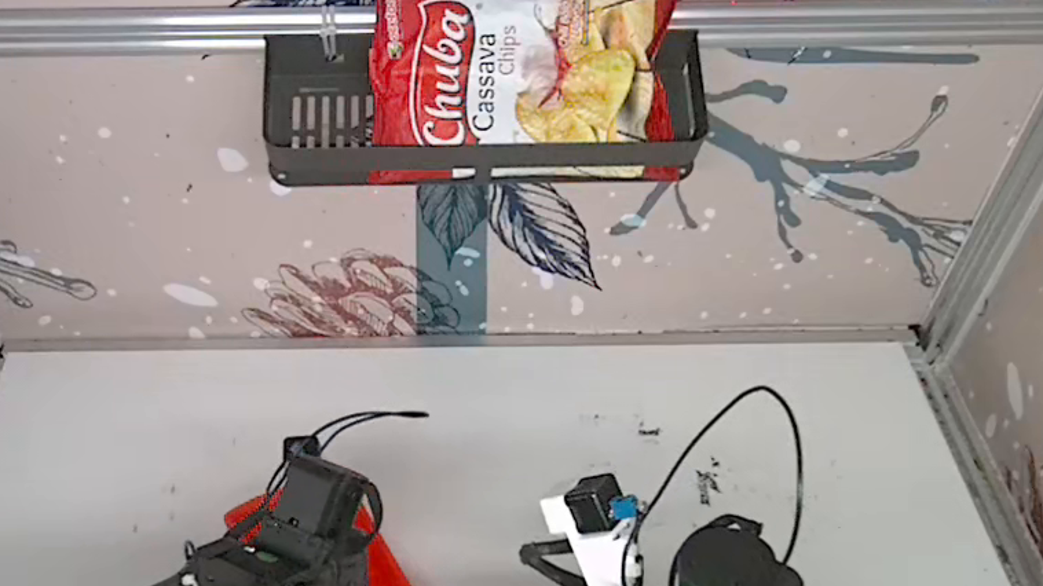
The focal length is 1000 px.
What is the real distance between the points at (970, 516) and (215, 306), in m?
0.90
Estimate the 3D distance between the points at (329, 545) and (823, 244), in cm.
75.6
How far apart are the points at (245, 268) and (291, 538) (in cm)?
54.6
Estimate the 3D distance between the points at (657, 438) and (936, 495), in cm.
30.5
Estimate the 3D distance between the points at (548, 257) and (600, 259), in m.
0.06
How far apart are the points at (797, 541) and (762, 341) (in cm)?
78.4
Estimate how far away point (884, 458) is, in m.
1.12
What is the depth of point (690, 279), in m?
1.22
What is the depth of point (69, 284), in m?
1.21
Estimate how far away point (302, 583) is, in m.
0.71
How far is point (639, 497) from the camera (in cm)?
64.6
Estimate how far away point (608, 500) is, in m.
0.65
